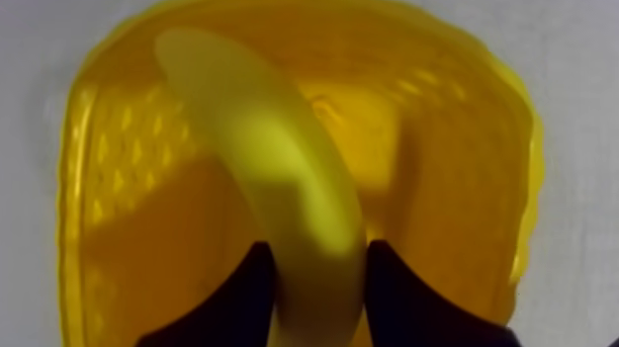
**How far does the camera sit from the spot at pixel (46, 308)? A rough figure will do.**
About 27 centimeters.

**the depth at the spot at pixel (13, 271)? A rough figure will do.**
About 27 centimeters.

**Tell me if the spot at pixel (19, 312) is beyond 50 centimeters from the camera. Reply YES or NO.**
NO.

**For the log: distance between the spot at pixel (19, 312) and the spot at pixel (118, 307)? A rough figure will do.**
About 20 centimeters.

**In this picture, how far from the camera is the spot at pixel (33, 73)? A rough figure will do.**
About 26 centimeters.

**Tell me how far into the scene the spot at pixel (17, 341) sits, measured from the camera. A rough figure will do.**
About 27 centimeters.

